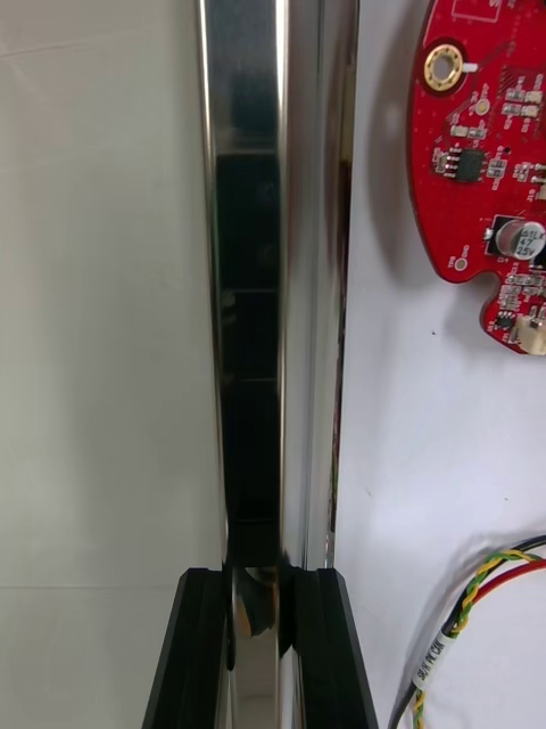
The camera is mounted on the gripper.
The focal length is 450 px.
Q: Calculate the distance from the spot at pixel (474, 468) to the spot at pixel (429, 665). Measure in centimetres.
A: 7.1 centimeters
Q: How far away does the spot at pixel (429, 665) sit from the point where this was shot (centimetres)?
A: 13.6 centimeters
Q: Can you measure the spot at pixel (388, 523) to the spot at pixel (108, 542) (centimetres)?
A: 7.7 centimeters
Q: Could you estimate how far the spot at pixel (474, 468) is from the camera (centimetres)?
A: 11.2 centimeters
